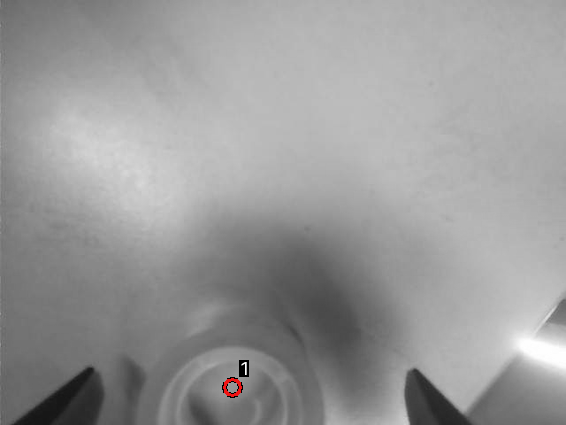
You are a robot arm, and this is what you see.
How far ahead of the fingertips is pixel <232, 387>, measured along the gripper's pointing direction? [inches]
~0.5 inches.
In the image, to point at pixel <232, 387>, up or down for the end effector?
Down.
